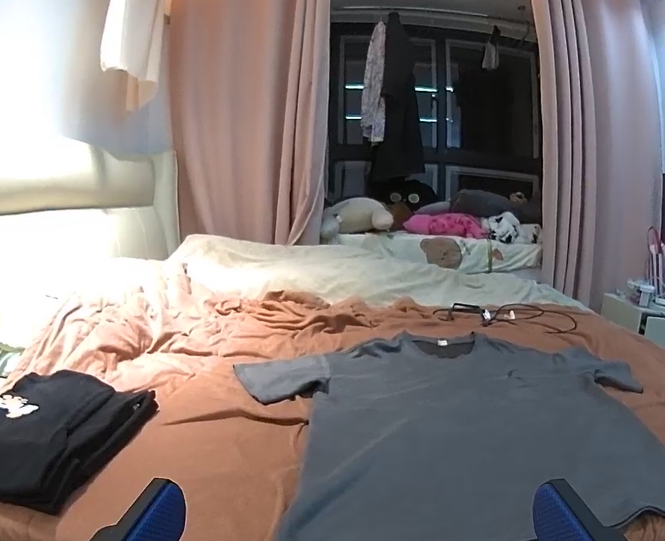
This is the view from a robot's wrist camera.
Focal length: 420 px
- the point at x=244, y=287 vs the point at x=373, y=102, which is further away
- The point at x=373, y=102.
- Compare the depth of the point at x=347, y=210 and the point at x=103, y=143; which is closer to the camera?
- The point at x=103, y=143.
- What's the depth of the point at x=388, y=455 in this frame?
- 0.47 metres.
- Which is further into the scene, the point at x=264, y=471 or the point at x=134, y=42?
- The point at x=134, y=42.
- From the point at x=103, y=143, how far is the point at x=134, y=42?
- 0.42 metres.
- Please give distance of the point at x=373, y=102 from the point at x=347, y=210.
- 0.62 metres.
